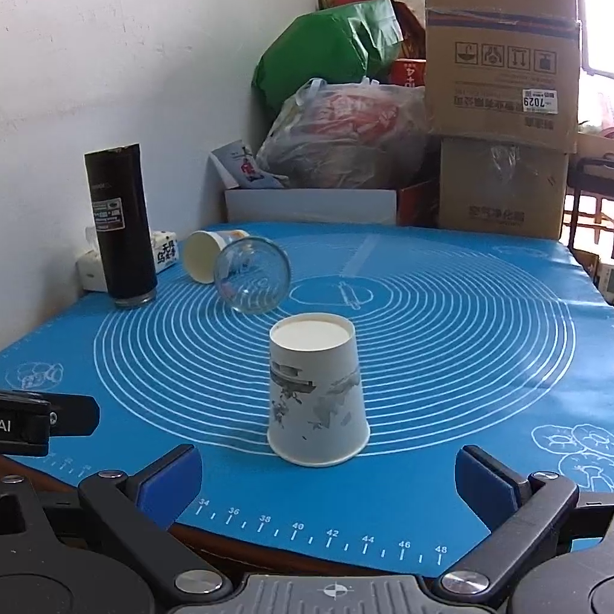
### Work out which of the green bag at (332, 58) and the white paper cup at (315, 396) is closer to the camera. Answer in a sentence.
Of the two, the green bag at (332, 58) and the white paper cup at (315, 396), the one nearest the camera is the white paper cup.

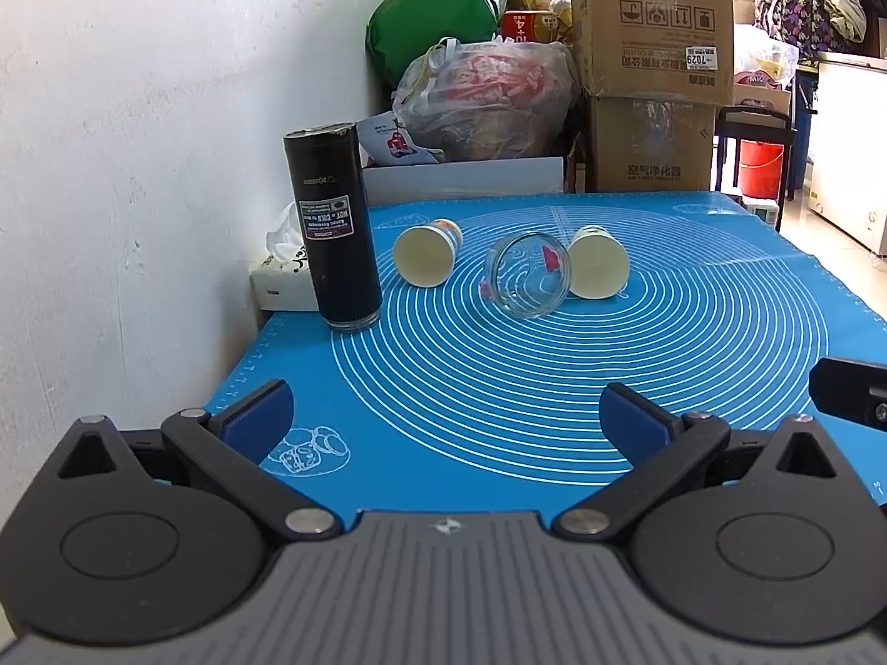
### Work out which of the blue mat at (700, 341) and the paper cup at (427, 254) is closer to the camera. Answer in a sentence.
Of the two, the blue mat at (700, 341) and the paper cup at (427, 254), the one nearest the camera is the blue mat.

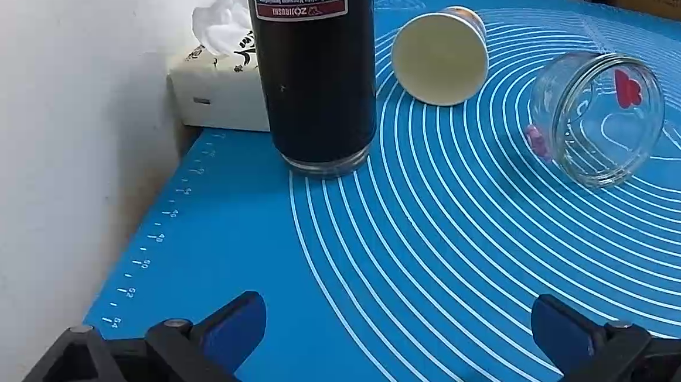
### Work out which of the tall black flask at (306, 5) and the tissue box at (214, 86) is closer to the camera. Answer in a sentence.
Of the two, the tall black flask at (306, 5) and the tissue box at (214, 86), the one nearest the camera is the tall black flask.

